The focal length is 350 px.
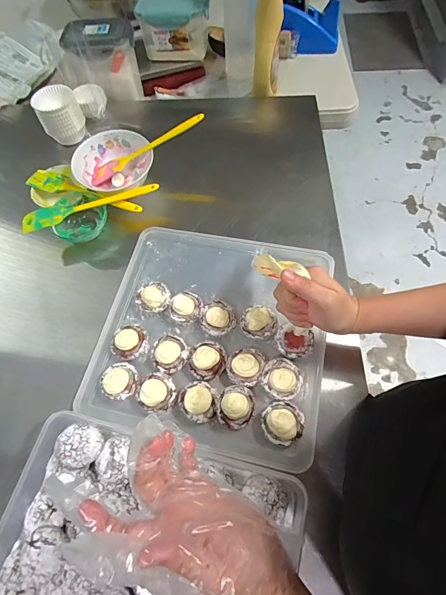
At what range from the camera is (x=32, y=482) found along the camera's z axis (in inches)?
15.31

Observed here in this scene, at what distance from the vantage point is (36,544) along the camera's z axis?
35.5cm

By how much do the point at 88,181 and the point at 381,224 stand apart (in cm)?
127.9

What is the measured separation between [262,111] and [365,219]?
94.1 centimetres

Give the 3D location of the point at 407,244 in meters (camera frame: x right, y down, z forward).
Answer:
(0.757, -0.218, 1.433)

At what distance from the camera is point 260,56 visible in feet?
2.20

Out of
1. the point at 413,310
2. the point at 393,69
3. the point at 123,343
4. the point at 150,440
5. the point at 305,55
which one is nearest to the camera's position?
the point at 150,440

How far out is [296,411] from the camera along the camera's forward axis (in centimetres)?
41.0

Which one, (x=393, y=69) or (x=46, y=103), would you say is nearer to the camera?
(x=46, y=103)

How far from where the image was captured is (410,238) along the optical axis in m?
1.45

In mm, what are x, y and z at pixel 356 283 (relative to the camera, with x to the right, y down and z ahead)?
(517, -53, 1348)

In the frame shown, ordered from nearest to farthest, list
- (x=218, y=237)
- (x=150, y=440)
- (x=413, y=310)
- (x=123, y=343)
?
(x=150, y=440), (x=413, y=310), (x=123, y=343), (x=218, y=237)

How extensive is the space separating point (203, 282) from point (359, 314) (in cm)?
23.6

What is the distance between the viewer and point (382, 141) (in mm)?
1689

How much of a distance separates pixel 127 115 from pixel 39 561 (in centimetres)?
76.4

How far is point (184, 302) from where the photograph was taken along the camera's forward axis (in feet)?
1.56

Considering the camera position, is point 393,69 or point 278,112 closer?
point 278,112

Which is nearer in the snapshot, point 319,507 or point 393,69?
point 319,507

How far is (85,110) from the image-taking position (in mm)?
658

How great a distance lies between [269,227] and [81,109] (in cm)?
41.3

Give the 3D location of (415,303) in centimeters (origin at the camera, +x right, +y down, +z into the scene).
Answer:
(19.9, 0.6, 36.0)

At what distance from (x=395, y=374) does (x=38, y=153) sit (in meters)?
1.19

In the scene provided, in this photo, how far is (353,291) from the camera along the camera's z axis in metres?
1.37
